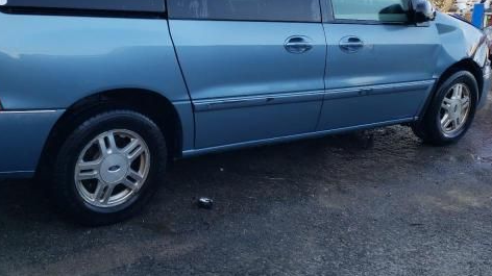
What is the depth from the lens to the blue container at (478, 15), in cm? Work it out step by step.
Edges: (480, 2), (478, 28)
Actual size parallel to the image plane ≈ 29.7 cm
Size in pixels = sqrt((480 - 478)^2 + (28 - 2)^2) = 26 px
Focal length ≈ 530 px
Distance = focal length * actual size / size in pixels = 530 * 29.7 / 26 = 605.4 cm
